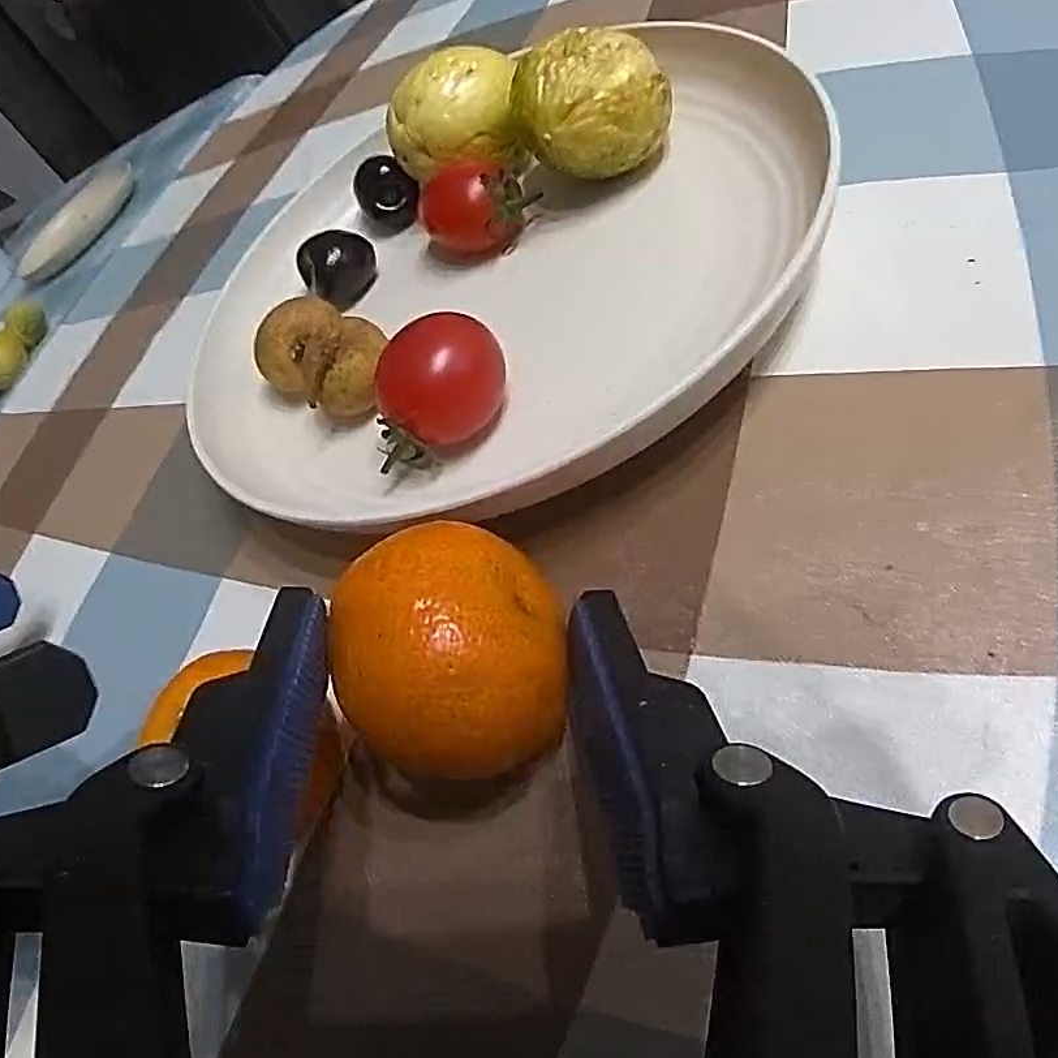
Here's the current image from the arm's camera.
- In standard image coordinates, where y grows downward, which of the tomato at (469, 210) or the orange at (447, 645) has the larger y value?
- the orange
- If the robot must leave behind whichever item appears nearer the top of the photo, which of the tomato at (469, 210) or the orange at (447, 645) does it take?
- the orange
